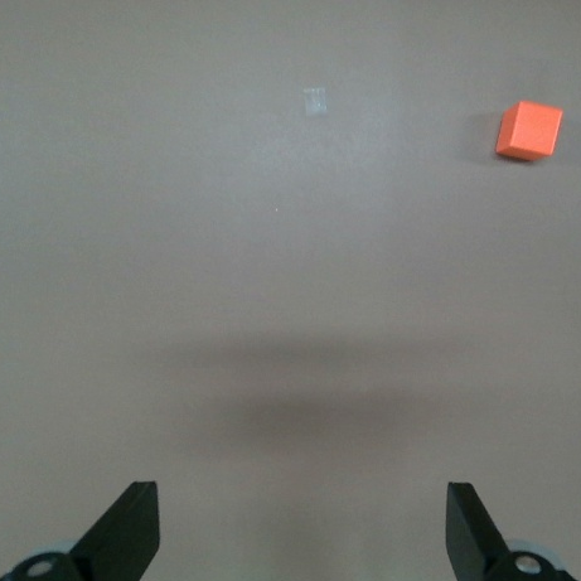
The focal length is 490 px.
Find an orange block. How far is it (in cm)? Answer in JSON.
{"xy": [528, 131], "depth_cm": 52.9}
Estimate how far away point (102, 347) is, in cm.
60.0
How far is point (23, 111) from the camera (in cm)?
55.2
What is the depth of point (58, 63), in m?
0.544
